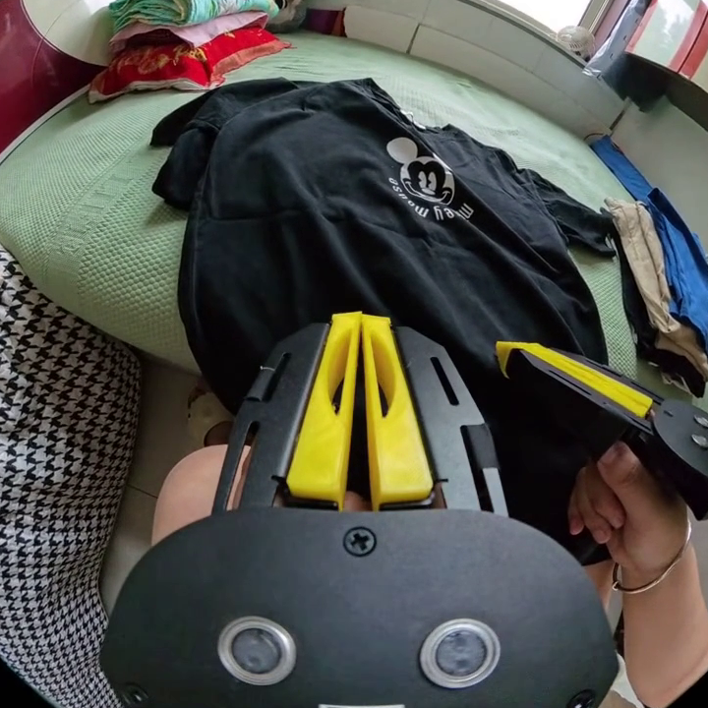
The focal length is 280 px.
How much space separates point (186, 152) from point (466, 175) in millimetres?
437

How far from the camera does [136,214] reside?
9.96 inches

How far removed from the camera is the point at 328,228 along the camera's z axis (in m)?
0.283

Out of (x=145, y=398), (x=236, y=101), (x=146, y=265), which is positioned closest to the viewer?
(x=146, y=265)

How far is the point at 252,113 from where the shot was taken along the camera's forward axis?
11.10 inches

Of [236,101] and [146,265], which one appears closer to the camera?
[146,265]

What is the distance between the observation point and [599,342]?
0.306 m

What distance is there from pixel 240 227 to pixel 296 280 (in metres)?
0.089

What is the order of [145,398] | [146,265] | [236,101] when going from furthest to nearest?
[145,398], [236,101], [146,265]

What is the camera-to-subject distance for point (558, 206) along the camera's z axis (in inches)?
17.00

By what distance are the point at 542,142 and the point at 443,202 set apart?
0.834 m

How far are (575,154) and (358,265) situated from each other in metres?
1.296

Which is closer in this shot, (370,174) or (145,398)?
(370,174)

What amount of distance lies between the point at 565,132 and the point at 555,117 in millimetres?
217

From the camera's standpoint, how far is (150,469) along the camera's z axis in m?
0.553

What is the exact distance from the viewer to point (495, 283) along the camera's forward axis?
31.6 cm

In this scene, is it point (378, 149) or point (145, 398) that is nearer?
point (378, 149)

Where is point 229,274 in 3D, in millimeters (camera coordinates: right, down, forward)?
(-126, -78, 256)

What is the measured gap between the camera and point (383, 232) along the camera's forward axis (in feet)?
0.979

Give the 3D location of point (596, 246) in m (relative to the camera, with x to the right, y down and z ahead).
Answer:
(0.498, -0.212, 0.404)

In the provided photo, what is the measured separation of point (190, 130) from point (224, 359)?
30.5 cm

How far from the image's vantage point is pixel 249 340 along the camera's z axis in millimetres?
257

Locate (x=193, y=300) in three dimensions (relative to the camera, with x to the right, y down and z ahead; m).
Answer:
(-0.158, -0.050, 0.243)
